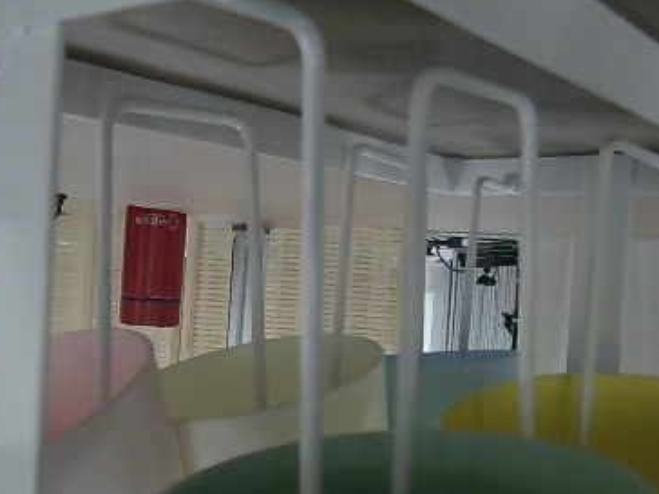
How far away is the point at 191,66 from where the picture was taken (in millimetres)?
204

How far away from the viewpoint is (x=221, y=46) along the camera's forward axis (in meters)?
0.185

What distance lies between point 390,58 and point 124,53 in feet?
0.201

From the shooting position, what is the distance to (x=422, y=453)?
0.164 m

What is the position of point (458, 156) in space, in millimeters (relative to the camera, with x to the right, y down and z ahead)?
(50, -35, 328)

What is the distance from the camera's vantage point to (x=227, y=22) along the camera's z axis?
0.544 feet

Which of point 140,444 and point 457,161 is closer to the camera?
point 140,444

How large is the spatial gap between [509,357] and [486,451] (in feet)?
0.489

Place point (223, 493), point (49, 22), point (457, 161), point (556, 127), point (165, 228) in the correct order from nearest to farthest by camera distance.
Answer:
point (49, 22) < point (223, 493) < point (556, 127) < point (457, 161) < point (165, 228)

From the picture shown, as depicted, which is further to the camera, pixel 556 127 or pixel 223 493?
pixel 556 127

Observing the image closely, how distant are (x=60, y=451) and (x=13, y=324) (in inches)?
1.23

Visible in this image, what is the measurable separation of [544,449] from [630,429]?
6.4 cm

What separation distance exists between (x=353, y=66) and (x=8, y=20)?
85 millimetres

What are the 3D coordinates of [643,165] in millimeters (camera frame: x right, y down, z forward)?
(107, -28, 289)

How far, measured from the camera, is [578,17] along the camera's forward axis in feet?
0.420

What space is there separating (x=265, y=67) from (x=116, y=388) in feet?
0.268

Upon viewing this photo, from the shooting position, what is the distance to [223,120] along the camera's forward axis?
0.767 ft

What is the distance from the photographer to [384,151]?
28.3 centimetres

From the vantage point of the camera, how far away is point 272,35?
17.2cm

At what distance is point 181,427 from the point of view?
19.9cm

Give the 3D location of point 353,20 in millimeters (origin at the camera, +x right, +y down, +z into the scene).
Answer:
(5, -42, 159)

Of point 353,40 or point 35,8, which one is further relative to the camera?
point 353,40

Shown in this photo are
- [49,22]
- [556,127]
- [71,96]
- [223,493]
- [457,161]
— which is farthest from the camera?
[457,161]
